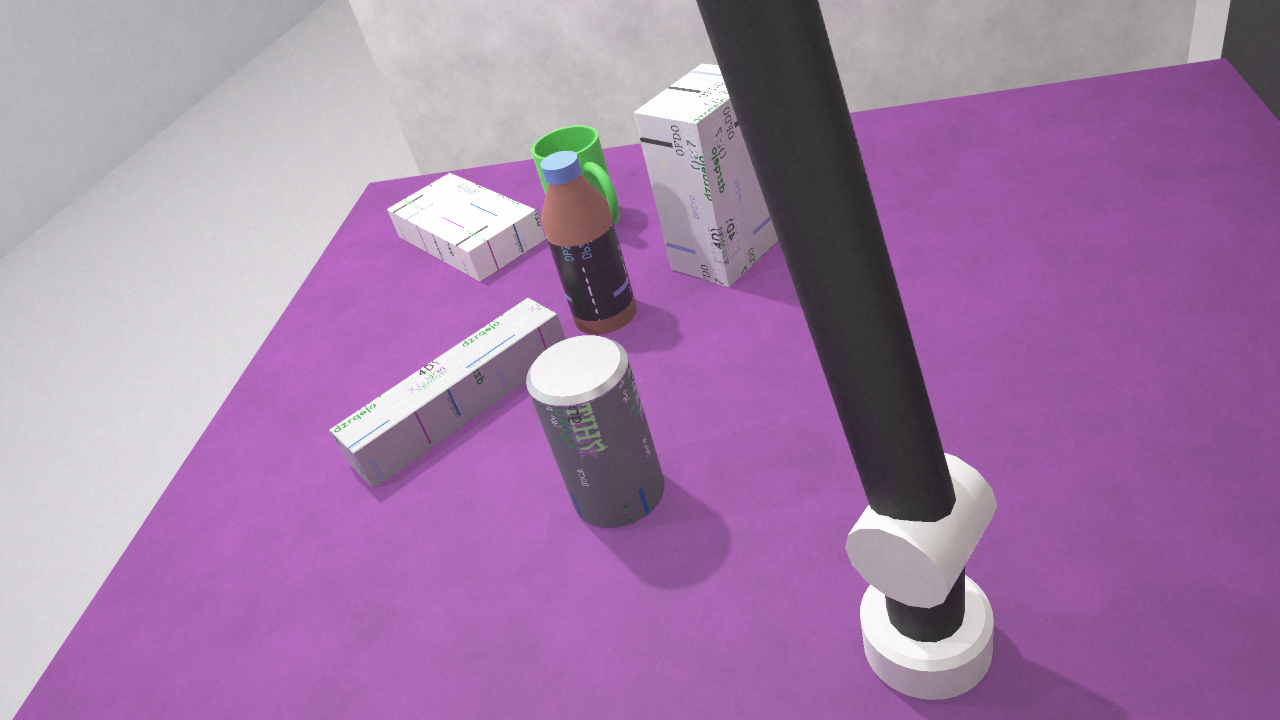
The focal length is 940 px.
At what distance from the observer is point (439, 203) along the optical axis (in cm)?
99.2

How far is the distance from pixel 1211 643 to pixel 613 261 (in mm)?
489

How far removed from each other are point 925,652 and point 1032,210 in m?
0.47

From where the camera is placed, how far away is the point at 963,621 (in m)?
0.49

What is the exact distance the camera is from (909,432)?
406 millimetres

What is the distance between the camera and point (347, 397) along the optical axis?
2.706 feet

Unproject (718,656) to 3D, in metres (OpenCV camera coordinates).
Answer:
(0.046, 0.173, 0.548)

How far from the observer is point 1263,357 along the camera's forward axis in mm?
631

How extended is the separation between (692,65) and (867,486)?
0.85 m

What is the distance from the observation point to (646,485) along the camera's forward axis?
62.6cm

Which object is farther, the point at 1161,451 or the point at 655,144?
the point at 655,144

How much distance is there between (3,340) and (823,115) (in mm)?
2870

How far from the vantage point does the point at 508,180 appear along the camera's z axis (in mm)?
1080

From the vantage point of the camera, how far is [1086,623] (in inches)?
20.22

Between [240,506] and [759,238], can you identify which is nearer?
[240,506]

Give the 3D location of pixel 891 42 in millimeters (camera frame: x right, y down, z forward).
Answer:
(301, -380, 1126)

